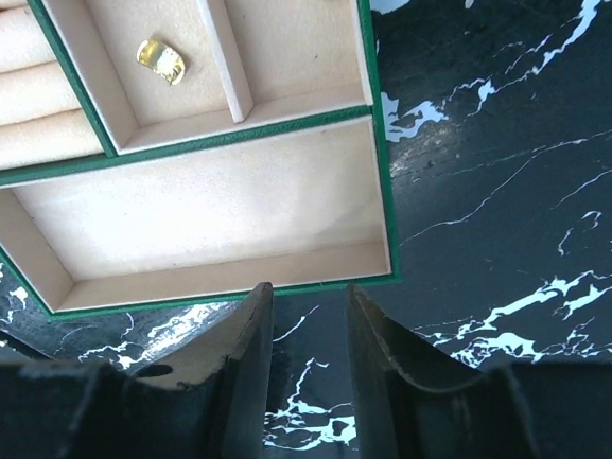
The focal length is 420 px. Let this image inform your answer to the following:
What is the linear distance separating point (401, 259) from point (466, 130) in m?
0.061

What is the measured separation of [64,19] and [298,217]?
99 millimetres

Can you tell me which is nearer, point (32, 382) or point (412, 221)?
point (32, 382)

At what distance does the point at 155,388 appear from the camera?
41 mm

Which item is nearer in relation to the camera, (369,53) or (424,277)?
(369,53)

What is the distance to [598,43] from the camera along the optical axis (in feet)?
0.420

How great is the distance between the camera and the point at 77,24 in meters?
0.123

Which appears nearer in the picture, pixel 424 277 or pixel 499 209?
pixel 499 209

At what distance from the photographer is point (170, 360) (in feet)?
0.266

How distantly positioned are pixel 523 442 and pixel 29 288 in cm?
19.2

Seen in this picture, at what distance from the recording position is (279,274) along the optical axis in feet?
0.565

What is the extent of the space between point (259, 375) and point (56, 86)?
10.6 centimetres

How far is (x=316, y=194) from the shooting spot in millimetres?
162

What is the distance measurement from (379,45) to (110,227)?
0.423 feet

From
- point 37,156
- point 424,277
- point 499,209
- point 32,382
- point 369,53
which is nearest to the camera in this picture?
point 32,382

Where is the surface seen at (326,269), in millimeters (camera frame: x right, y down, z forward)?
(8, 16, 169)

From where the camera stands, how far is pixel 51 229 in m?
0.179

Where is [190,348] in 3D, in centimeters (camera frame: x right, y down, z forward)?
(-2.5, 2.5, 8.8)

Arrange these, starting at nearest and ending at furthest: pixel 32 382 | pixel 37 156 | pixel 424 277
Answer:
1. pixel 32 382
2. pixel 37 156
3. pixel 424 277

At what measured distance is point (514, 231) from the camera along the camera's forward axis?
0.169m

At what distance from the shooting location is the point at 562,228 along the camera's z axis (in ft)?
0.545

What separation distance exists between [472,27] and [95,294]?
0.182m

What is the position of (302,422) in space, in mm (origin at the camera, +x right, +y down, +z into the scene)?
(-2, 121, 258)
